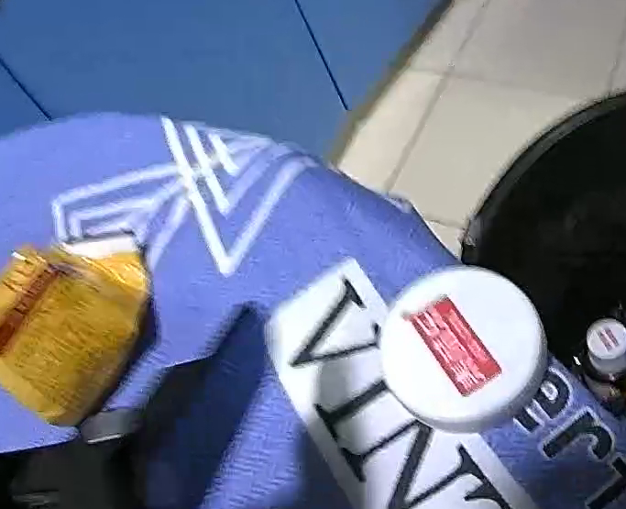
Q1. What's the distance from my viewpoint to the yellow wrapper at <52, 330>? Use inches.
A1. 6.2 inches.

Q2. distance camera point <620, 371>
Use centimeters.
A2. 34.6 centimeters.

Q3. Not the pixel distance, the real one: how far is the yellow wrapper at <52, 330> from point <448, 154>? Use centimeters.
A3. 82.1 centimeters.

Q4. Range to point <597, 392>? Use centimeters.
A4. 35.2 centimeters.

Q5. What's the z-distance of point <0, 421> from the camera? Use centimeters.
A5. 18.6 centimeters.

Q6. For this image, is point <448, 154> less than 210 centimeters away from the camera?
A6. Yes.

